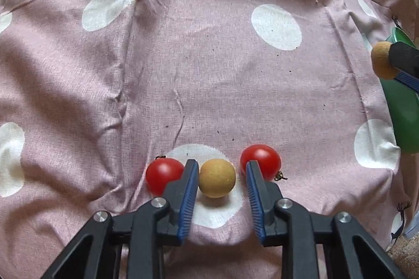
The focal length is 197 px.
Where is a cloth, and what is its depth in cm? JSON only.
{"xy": [212, 42], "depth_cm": 17.5}
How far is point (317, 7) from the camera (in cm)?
23.3
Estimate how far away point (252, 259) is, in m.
0.117
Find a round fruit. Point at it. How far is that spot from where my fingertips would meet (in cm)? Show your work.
Where the fingertips would meet: pixel (225, 168), depth ~ 13.1 cm
Round fruit: pixel (217, 178), depth ~ 11.4 cm
Ahead = object depth - fingertip depth = 11.4 - 13.1 = -1.7 cm
Right of the fingertips ~ -0.5 cm
Down from the fingertips ~ 0.2 cm
Straight-line distance = sqrt(ahead**2 + right**2 + down**2) = sqrt((-1.7)**2 + (-0.5)**2 + 0.2**2) = 1.8 cm
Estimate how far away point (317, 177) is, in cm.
16.2
